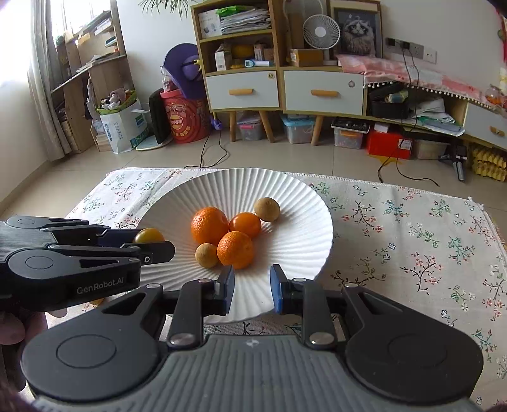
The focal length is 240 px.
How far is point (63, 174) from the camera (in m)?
1.432
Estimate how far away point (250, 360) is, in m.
0.049
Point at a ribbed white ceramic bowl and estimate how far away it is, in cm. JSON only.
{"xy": [296, 242], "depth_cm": 22.6}
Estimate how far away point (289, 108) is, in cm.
100.8
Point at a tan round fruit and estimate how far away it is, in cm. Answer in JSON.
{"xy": [266, 208], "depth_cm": 25.1}
